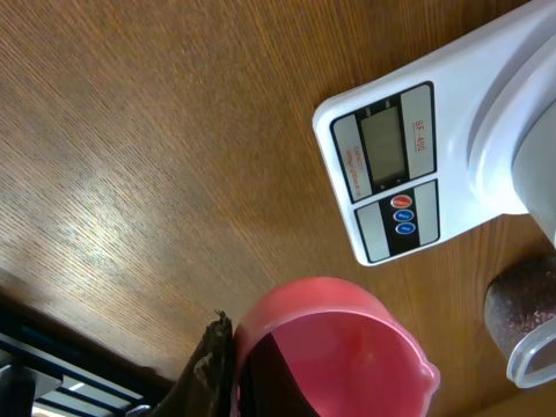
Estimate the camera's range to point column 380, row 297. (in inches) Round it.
Around 15 inches
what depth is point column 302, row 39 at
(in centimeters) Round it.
Around 18 centimeters
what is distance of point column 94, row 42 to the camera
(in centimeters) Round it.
Around 15 centimeters
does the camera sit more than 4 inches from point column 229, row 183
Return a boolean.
True
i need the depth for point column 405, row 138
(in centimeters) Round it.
Around 22 centimeters
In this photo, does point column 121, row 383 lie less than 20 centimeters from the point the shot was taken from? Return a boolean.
False
